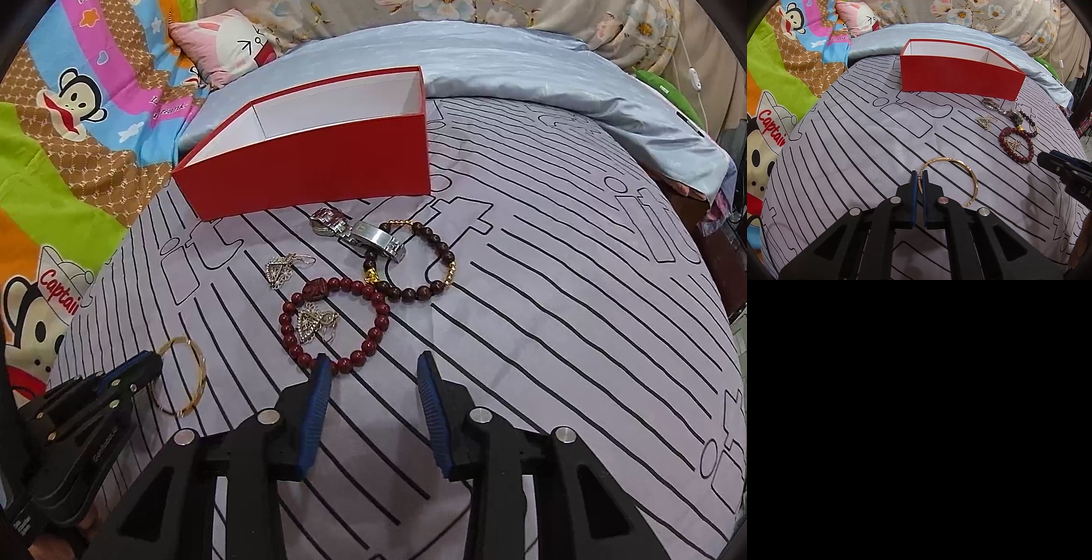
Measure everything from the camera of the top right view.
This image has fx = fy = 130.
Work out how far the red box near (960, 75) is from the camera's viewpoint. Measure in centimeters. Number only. 18.8
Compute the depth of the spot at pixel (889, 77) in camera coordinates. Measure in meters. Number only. 0.254
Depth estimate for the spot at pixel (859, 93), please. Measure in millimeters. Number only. 215
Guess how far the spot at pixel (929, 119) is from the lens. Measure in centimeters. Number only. 17.6
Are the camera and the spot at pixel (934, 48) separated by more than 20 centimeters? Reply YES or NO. YES
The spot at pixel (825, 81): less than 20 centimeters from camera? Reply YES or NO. NO
